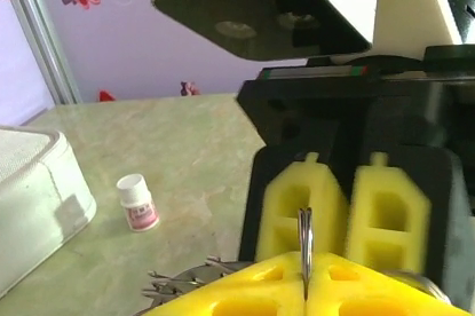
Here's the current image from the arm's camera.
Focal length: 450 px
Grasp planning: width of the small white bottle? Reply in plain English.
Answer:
That'd be about 1 inch.
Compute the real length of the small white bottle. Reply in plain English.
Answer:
2 inches or so.
